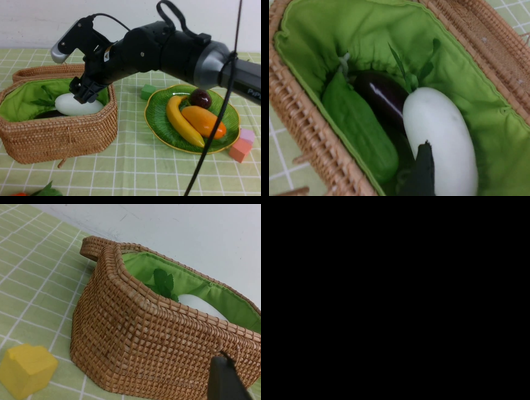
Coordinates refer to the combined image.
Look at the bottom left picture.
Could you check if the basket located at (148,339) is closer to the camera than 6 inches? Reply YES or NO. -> NO
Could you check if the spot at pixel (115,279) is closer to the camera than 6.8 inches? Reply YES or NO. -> NO
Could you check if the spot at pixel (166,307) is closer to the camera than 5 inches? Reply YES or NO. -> NO
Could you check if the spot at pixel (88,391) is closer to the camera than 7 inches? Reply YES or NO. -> NO
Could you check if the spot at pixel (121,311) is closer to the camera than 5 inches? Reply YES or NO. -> NO
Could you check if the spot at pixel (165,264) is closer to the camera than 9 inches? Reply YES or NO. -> NO
